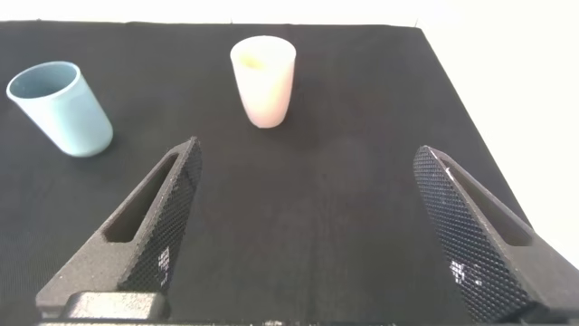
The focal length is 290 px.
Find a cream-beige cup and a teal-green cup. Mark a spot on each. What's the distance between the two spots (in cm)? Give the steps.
Cream-beige cup: at (263, 80), depth: about 34.6 cm
Teal-green cup: at (62, 108), depth: about 32.4 cm
Difference in the image plane: about 22.5 cm
Depth difference = 34.6 - 32.4 = 2.2 cm
Straight-line distance = sqrt(difference in the image plane^2 + depth difference^2) = sqrt(22.5^2 + 2.2^2) = 22.6 cm
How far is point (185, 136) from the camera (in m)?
0.410
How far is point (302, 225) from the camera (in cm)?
32.6
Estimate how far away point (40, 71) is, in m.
0.342
